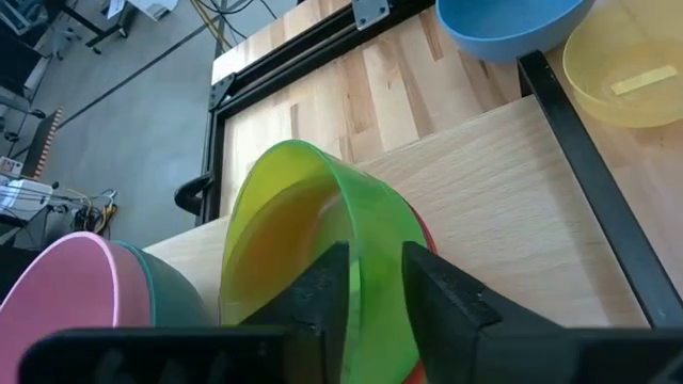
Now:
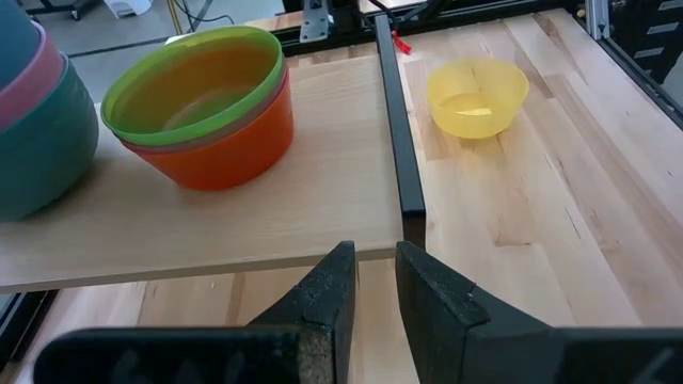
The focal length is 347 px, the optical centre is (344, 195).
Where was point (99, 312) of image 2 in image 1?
out of view
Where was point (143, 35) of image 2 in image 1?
[183, 30]
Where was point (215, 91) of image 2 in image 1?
[317, 233]
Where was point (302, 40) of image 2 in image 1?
[360, 26]
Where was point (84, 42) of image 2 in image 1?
[139, 56]
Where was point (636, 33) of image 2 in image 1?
out of view
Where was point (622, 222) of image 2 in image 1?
out of view
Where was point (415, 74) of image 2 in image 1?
hidden
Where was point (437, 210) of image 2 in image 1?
hidden
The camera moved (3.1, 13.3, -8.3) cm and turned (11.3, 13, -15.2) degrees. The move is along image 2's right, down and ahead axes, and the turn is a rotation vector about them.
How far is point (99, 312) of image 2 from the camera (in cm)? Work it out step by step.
In image 1: out of view, so can't triangulate
Depth by eye ≈ 36.0 cm
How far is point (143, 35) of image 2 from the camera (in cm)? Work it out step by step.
In image 1: (183, 30)
Lens distortion: small
Without the rotation = (183, 30) rotated by (-11.3, -13, 15.2) degrees = (140, 46)
Shift in y = 46 - 35 = 11 px
Pixels from centre = 46 - 195 = -149 px
Depth = (focal length * move down - pixels from centre * move ahead) / shift = (347 * 13.3 - (-149) * (-8.3)) / 11 = (4615.1 - 1236.7) / 11 = 3378.4 / 11 = 307.1 cm
